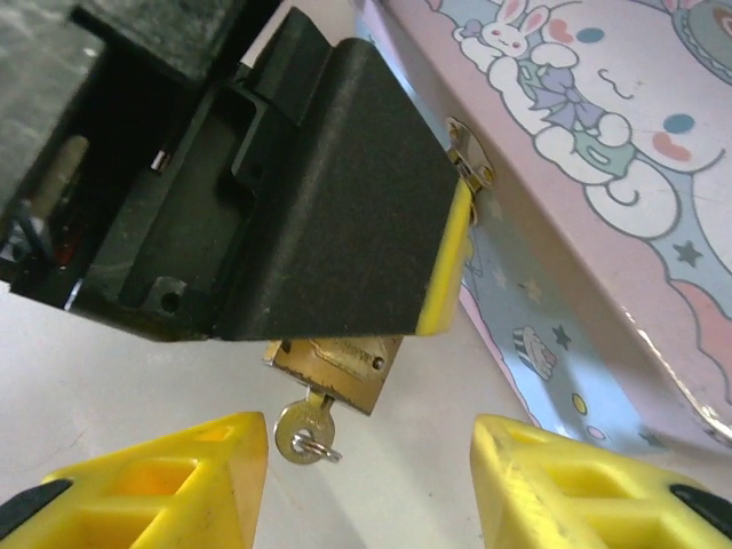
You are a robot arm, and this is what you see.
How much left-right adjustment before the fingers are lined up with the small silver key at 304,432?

left by 1.5 cm

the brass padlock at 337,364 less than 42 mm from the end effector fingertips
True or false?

true

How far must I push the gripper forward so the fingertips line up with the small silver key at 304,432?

0.5 cm

